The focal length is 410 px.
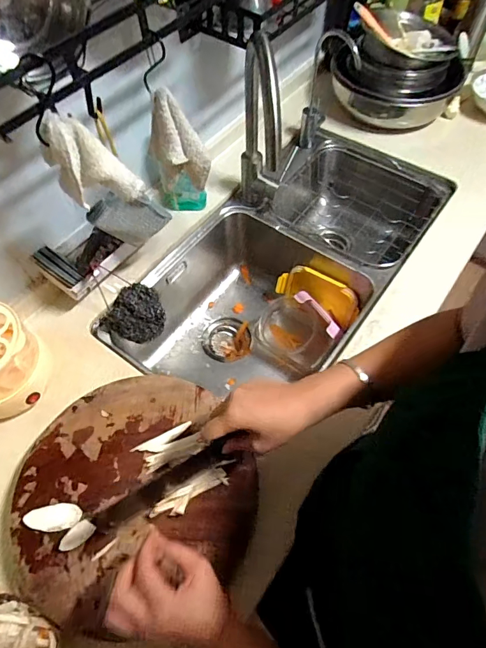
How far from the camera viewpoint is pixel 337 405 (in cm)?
44.5

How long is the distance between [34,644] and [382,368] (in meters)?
0.516

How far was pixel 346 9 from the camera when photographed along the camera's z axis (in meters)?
0.934

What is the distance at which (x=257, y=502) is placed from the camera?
1.794 feet

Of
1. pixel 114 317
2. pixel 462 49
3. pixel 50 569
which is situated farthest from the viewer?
pixel 462 49

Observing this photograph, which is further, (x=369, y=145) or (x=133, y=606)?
(x=369, y=145)

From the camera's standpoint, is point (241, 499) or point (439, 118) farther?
point (439, 118)

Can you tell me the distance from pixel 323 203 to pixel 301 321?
1.034ft

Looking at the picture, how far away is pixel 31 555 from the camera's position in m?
0.512

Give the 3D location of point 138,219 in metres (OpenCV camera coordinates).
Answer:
(-0.164, -0.164, 0.651)

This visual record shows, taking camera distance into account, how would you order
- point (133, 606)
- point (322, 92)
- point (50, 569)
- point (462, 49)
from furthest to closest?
point (322, 92), point (462, 49), point (50, 569), point (133, 606)

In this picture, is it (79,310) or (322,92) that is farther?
(322,92)

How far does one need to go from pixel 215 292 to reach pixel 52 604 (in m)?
0.665

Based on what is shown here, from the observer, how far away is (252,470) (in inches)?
21.87

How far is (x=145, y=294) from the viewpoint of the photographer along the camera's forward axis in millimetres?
741

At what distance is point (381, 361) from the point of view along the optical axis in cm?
48.0

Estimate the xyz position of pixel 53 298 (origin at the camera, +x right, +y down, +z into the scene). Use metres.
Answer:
(-0.344, -0.047, 0.751)

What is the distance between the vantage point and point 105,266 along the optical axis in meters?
0.728

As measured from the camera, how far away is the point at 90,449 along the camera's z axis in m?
0.578

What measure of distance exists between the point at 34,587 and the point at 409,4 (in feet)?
4.255

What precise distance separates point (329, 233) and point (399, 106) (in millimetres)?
304

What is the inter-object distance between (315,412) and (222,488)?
0.188 m

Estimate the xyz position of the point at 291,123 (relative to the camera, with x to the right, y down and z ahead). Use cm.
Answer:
(13.1, -54.7, 112.9)
